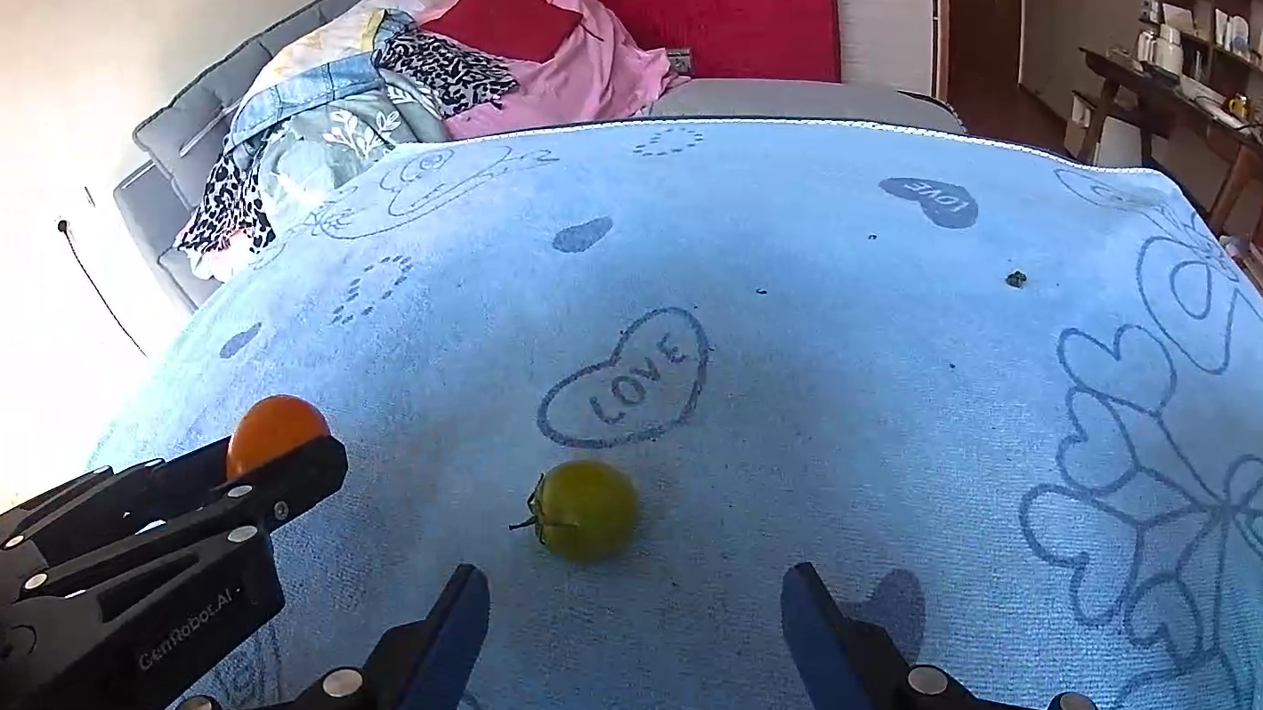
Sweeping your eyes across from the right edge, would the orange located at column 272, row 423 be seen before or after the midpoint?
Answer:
After.
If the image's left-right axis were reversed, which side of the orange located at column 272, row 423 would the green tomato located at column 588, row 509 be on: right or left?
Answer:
Left.
